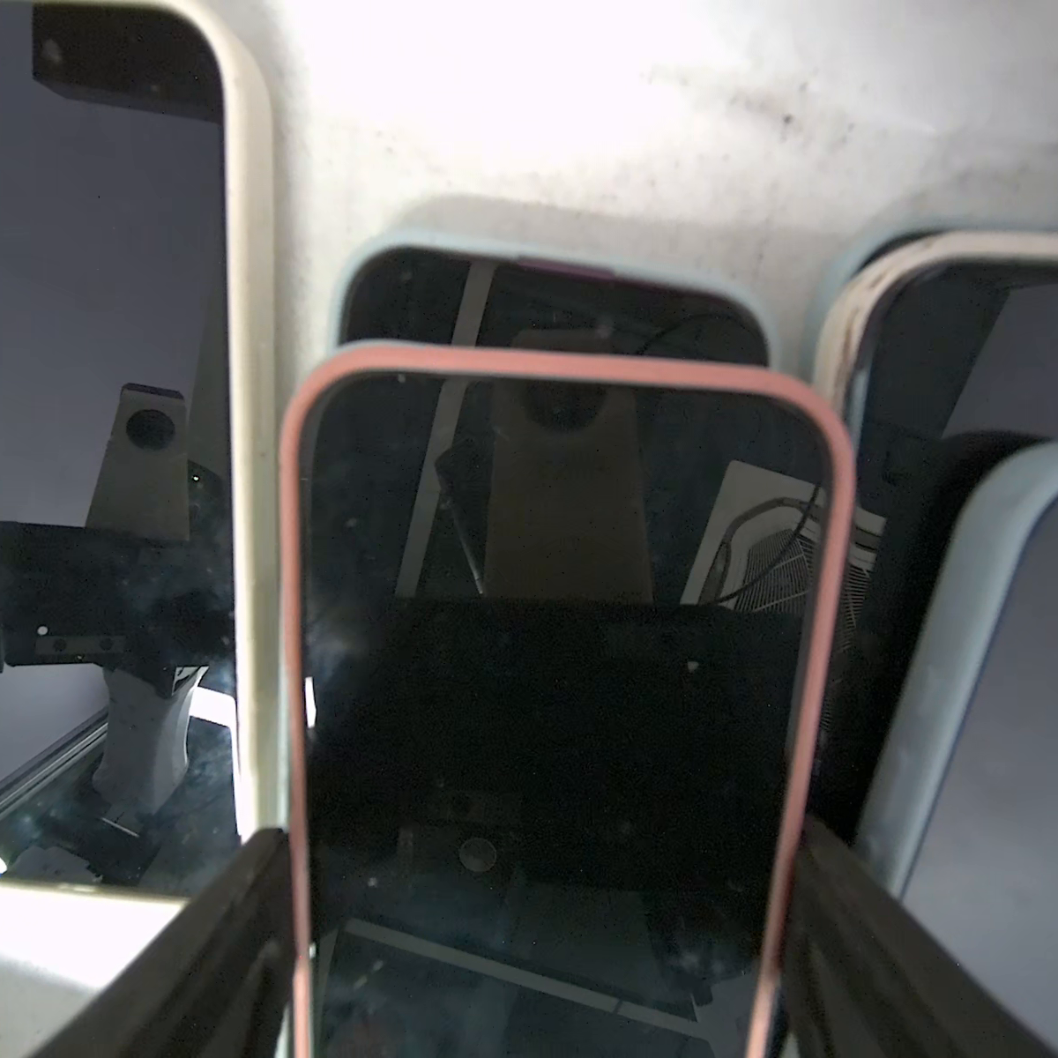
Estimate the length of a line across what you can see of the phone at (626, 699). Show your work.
Actual span: about 7.5 cm
Edge pixels: (289, 699), (819, 700)
Span in pixels = sqrt((819 - 289)^2 + (700 - 699)^2) = 530 px
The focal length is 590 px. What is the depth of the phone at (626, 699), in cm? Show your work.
Distance = focal length * actual span / span in pixels = 590 * 7.5 / 530 = 8.3 cm
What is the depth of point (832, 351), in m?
0.09
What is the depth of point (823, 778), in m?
0.10
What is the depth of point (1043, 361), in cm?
8.7
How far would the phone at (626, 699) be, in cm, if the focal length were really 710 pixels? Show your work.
Distance = focal length * actual span / span in pixels = 710 * 7.5 / 530 = 10.0 cm
